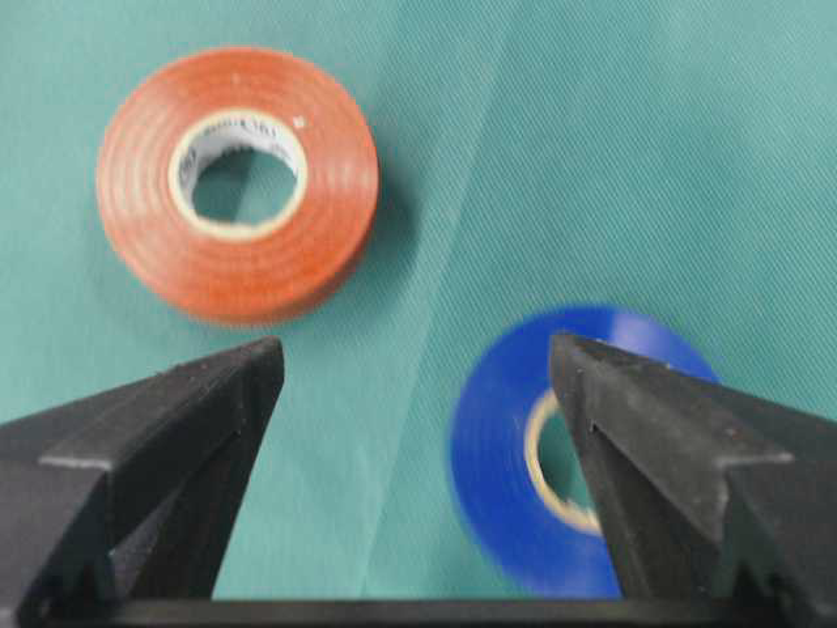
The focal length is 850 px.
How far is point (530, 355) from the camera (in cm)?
21.5
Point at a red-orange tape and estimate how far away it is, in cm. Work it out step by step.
Pixel: (219, 101)
Edge pixels: (97, 186), (377, 186)
Size in the image = 377 − 97 = 280 px
Actual size ≈ 7.2 cm
Distance from the camera = focal length × actual size / size in the image = 850 × 7.2 / 280 = 21.9 cm
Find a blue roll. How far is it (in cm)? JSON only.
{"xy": [553, 555], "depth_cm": 20.4}
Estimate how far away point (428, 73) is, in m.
0.25
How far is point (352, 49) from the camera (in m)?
0.25
